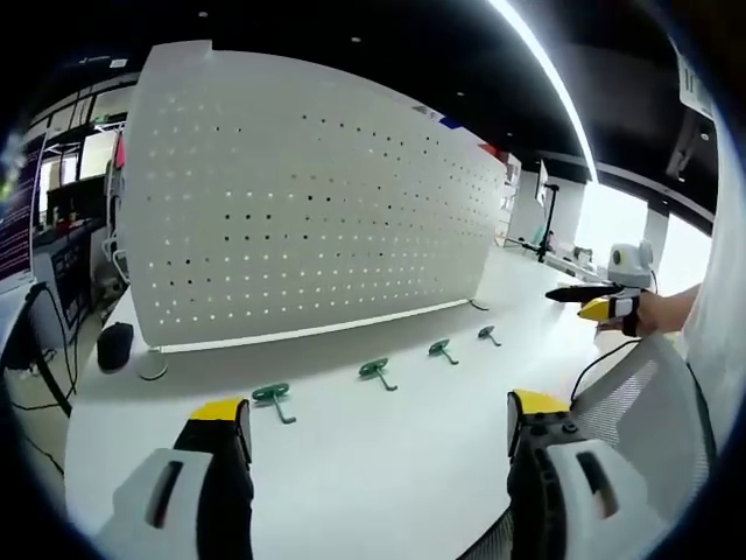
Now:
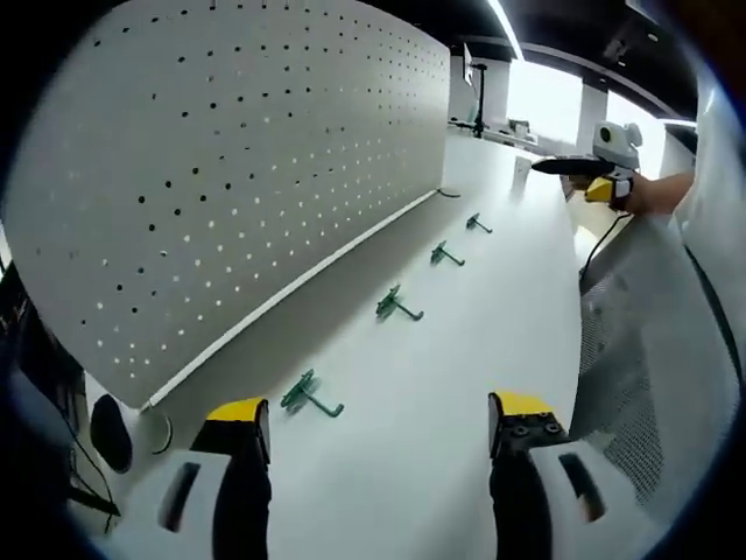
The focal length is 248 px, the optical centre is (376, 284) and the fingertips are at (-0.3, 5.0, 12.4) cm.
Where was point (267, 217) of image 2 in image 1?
[307, 271]
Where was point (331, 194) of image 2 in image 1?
[363, 273]
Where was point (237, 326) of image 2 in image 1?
[252, 338]
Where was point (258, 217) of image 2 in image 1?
[301, 268]
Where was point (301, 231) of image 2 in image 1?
[329, 293]
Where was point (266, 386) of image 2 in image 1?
[249, 383]
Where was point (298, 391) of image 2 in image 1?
[270, 395]
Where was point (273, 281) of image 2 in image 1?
[293, 321]
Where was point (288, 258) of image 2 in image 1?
[312, 308]
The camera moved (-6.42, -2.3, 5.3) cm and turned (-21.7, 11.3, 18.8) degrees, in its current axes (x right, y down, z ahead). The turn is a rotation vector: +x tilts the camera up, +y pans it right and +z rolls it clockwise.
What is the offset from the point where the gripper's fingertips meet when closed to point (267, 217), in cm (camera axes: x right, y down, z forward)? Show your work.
In image 1: (307, 271)
Lens distortion: too large to triangulate
Estimated depth: about 22.9 cm
Right of the camera: about -11.2 cm
Down from the camera: about -6.9 cm
Offset = (right, down, depth) - fingertips = (-11.2, -6.9, 22.9) - (-0.3, 5.0, 12.4) = (-10.9, -11.9, 10.5) cm
Is that point where the fingertips would close? no
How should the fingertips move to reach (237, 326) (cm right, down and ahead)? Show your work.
In image 1: (252, 338)
Lens distortion: too large to triangulate
Estimated depth: about 24.5 cm
Right of the camera: about -15.8 cm
Down from the camera: about 4.7 cm
Offset = (right, down, depth) - fingertips = (-15.8, 4.7, 24.5) - (-0.3, 5.0, 12.4) = (-15.5, -0.3, 12.1) cm
Is that point where the fingertips would close? no
